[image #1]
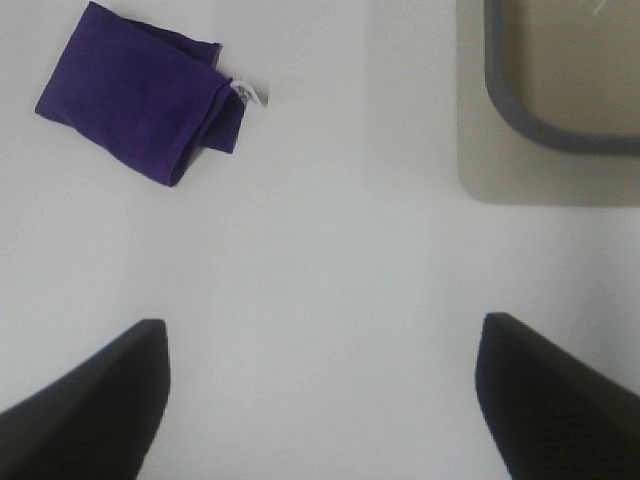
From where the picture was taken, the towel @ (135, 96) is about four hundred ninety-four millimetres away.
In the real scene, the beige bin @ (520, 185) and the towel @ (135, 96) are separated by three hundred sixty-four millimetres, point to point.
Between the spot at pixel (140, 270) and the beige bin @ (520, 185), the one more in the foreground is the beige bin @ (520, 185).
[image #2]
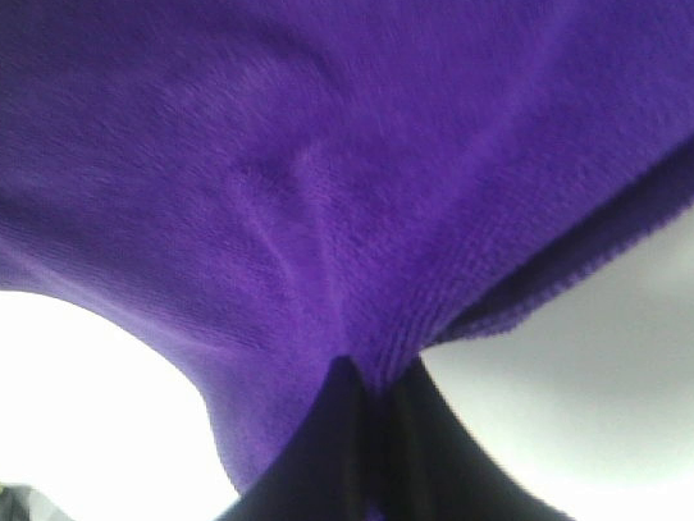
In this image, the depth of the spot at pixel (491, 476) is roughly seventy-eight millimetres.
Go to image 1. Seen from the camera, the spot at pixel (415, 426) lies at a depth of four hundred thirty-four millimetres.
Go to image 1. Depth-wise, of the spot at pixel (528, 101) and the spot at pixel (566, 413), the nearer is the spot at pixel (566, 413).
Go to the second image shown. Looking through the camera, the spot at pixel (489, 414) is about one hundred eighty-six millimetres away.
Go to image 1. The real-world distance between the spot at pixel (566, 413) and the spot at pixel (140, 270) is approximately four hundred sixty millimetres.
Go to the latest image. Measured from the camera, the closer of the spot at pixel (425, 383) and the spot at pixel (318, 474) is the spot at pixel (318, 474).
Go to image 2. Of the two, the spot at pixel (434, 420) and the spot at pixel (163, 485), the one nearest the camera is the spot at pixel (434, 420).
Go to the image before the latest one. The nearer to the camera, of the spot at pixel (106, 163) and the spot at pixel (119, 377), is the spot at pixel (119, 377).
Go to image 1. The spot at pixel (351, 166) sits four hundred eighty-five millimetres from the camera.
